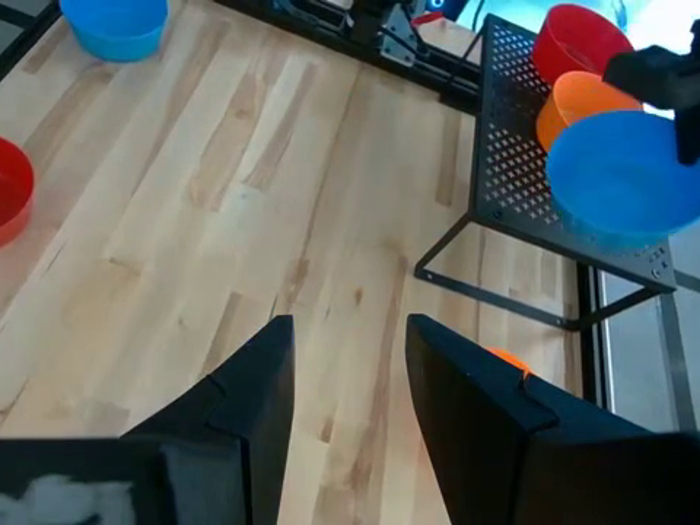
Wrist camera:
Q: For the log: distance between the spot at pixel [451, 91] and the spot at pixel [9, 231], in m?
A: It comes to 0.592 m.
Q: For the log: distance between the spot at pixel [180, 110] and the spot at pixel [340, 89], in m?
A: It comes to 0.222 m.
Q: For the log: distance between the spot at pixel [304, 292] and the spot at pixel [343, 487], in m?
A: It comes to 0.189 m.
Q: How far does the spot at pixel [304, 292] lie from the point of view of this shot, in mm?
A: Around 495 mm.
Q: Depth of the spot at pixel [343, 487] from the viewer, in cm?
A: The camera is 42.2 cm from the spot at pixel [343, 487].
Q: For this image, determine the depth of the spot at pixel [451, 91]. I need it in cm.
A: 70.9 cm, roughly.
